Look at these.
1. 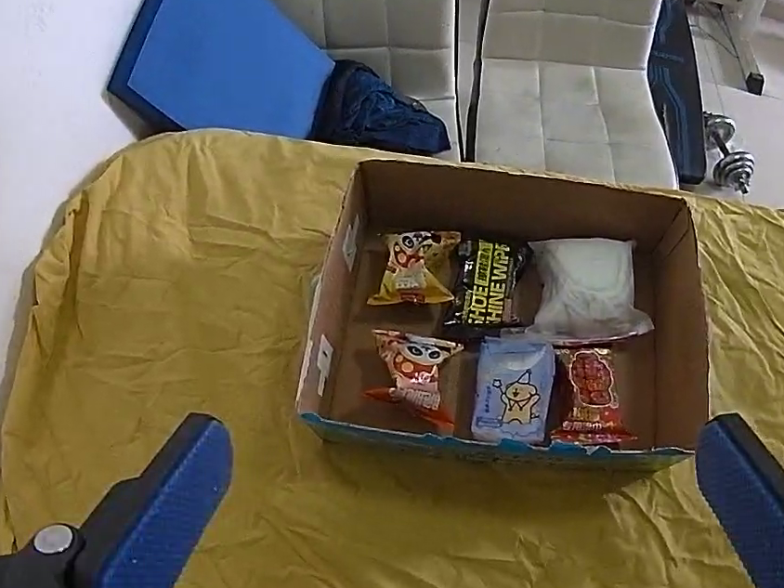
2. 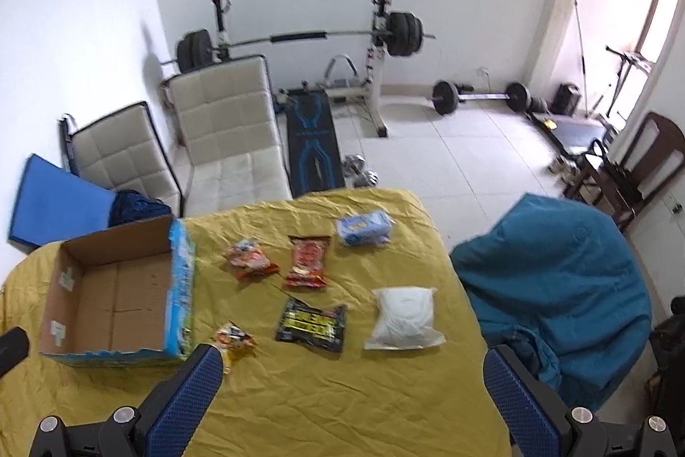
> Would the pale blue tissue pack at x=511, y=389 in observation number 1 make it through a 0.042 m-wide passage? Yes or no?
no
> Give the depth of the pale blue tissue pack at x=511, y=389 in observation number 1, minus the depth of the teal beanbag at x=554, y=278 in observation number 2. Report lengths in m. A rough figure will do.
-0.09 m
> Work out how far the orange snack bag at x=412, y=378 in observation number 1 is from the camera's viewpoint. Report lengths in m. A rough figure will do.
~0.47 m
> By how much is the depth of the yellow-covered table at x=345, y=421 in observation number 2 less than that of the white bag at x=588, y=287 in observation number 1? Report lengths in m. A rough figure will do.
0.09 m
